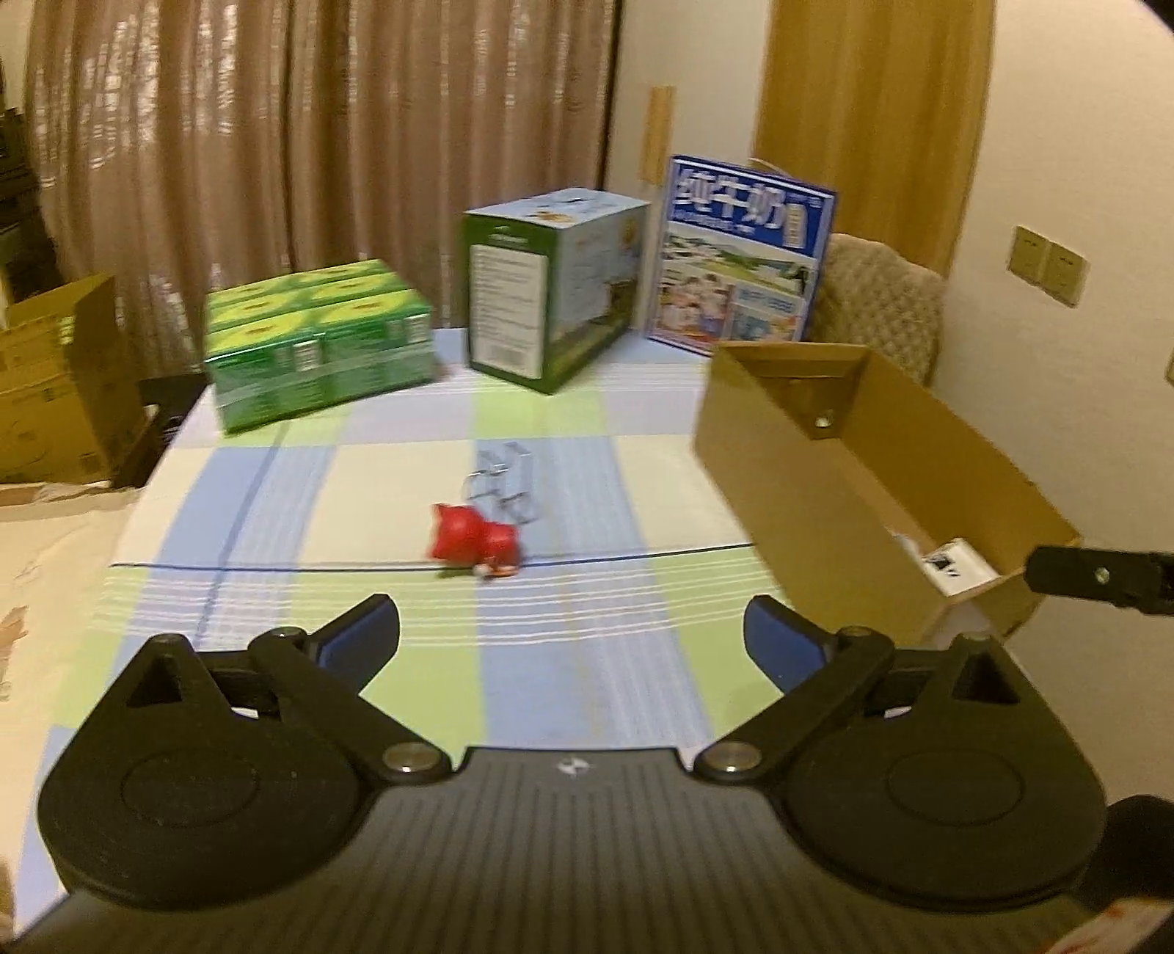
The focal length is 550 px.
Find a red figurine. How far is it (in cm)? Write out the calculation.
Location: (475, 541)
Edge pixels: (436, 529), (519, 553)
Span in pixels = √((519 - 436)² + (553 - 529)²) = 86 px
Actual span ≈ 6.6 cm
Depth = focal length × actual span / span in pixels = 550 × 6.6 / 86 = 42.2 cm
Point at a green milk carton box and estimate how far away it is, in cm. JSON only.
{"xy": [552, 263], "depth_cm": 54.4}
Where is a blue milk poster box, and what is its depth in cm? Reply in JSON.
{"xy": [743, 236], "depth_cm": 64.7}
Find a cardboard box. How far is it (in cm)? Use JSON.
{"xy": [850, 432], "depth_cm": 59.7}
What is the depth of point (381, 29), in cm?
103.1
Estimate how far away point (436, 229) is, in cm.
138.8
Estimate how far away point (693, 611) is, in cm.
40.6
